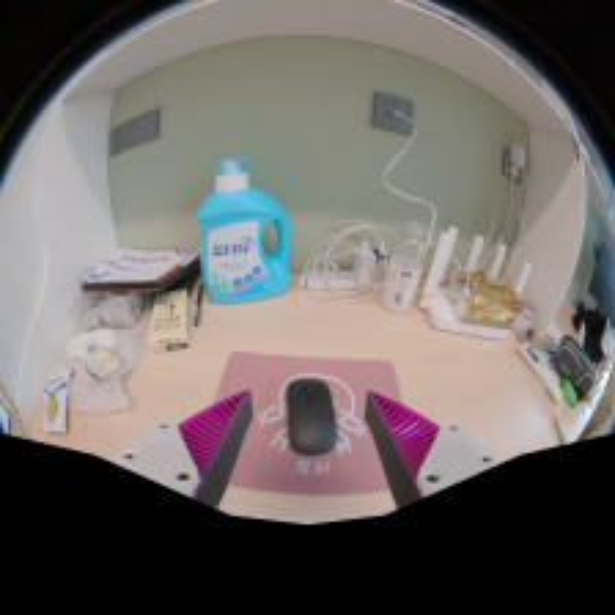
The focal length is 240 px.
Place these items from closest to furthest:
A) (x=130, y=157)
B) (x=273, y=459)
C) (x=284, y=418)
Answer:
(x=273, y=459)
(x=284, y=418)
(x=130, y=157)

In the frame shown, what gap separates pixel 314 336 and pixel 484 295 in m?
0.359

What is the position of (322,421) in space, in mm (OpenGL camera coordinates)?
(17, -133, -256)

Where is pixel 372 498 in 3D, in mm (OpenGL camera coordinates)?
(73, -217, -198)

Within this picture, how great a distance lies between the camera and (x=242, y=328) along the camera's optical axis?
0.419 meters

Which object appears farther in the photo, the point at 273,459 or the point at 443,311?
the point at 443,311

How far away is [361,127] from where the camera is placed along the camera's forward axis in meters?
0.377

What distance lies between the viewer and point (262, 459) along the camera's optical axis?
0.236 meters

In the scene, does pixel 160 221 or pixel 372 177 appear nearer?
pixel 372 177

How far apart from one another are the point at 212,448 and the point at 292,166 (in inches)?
19.29

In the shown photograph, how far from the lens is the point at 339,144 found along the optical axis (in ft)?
1.316

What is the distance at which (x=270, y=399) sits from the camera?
307 millimetres

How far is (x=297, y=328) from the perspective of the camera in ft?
1.409

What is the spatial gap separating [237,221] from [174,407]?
31.2cm

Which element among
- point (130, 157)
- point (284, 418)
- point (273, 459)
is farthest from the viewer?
point (130, 157)

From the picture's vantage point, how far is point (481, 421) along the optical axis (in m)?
0.267

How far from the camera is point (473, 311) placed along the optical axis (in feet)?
1.289

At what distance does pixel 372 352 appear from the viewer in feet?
1.275

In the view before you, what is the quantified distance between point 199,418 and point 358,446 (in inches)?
8.62

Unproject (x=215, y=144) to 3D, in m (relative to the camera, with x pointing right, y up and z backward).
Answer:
(-0.194, 0.342, -0.390)

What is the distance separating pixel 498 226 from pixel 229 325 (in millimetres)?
729

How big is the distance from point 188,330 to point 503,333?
64.7cm
